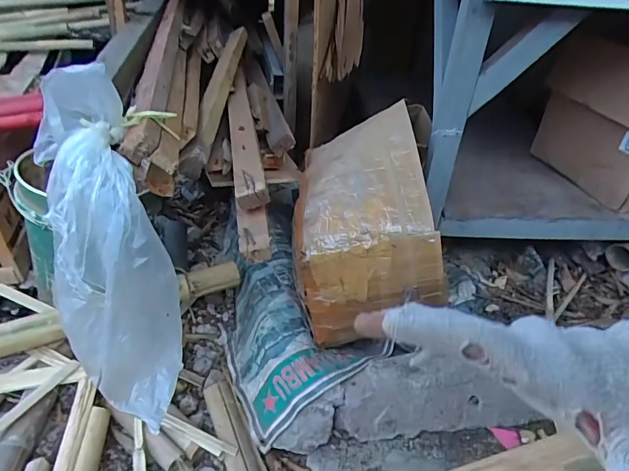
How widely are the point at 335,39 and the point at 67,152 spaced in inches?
32.87

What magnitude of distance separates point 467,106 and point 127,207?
69.1cm

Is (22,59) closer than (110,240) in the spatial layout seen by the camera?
No

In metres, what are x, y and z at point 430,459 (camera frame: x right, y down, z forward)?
(0.237, 0.458, 0.905)

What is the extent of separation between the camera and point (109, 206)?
662 mm

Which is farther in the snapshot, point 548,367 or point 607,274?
point 607,274

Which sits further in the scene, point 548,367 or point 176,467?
point 176,467

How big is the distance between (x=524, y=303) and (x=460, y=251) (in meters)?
0.23

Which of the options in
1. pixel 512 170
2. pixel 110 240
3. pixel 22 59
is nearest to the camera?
pixel 110 240

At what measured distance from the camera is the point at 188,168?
2.943 ft

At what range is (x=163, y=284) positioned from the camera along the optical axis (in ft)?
2.43

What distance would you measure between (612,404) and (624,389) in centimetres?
1.1

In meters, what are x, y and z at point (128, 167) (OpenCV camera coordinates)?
(-0.296, -0.109, 0.709)

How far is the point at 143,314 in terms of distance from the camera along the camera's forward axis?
0.71 m

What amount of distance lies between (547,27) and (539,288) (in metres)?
0.77

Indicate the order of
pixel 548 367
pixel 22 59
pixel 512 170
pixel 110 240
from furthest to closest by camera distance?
pixel 22 59
pixel 512 170
pixel 110 240
pixel 548 367

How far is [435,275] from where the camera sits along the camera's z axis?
888mm

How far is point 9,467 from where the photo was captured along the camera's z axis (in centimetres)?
78.2

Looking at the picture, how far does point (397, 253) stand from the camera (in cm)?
86.9

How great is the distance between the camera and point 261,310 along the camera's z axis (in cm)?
106.5

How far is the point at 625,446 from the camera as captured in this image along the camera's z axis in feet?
0.69

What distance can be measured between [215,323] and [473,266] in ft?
2.61

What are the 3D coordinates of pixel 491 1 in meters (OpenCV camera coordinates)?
(0.318, -0.421, 0.798)
